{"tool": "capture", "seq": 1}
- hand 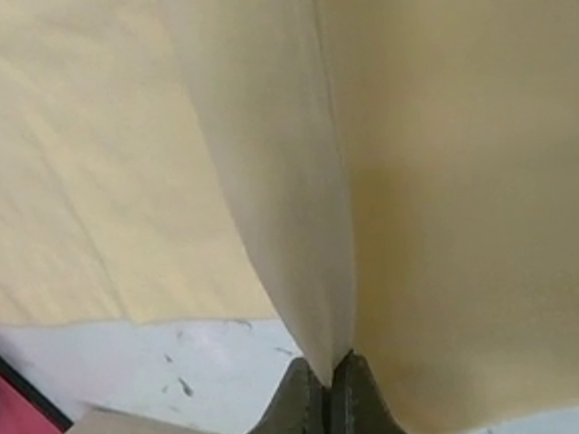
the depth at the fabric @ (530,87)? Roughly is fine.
~15 cm.
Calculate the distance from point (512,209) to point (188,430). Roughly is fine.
~23 cm.
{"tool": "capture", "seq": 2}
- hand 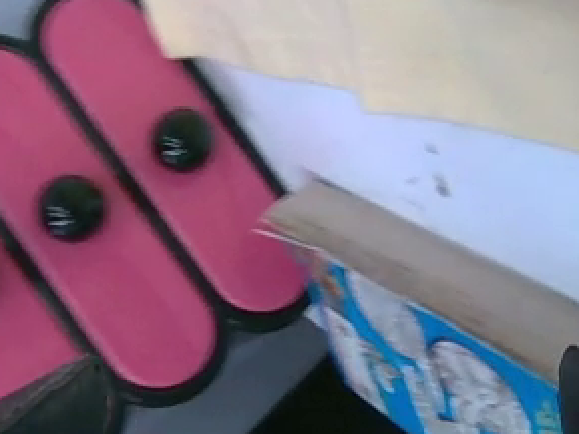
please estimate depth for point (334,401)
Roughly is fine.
~44 cm.
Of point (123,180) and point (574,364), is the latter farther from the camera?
No.
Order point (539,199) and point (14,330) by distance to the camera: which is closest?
Point (539,199).
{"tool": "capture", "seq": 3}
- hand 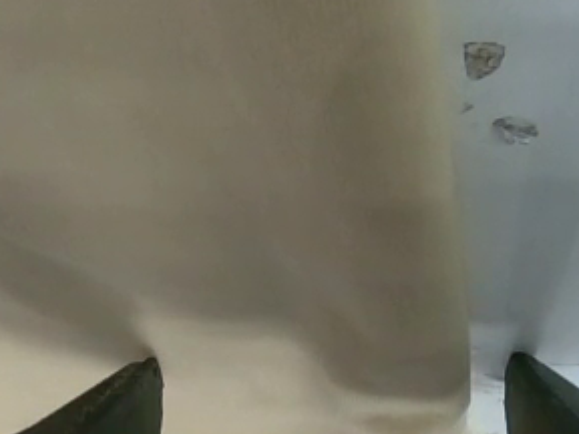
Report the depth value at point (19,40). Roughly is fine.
~9 cm.
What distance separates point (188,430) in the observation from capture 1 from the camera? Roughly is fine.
~35 cm.
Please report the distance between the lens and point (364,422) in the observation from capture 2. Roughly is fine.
~42 cm.
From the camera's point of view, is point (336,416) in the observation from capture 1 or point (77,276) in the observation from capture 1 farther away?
Point (77,276) in the observation from capture 1.
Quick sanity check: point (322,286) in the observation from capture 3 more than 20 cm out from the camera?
No.
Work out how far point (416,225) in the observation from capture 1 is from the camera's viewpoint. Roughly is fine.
~18 cm.
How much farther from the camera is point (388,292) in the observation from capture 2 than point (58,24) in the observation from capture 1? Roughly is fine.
6 cm.
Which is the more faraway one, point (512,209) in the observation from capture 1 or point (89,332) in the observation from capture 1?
Point (89,332) in the observation from capture 1.
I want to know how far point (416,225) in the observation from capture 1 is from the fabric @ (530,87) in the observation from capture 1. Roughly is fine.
~4 cm.
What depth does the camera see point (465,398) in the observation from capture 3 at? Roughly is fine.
~14 cm.
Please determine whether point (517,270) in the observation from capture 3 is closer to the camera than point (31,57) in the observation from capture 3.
No.
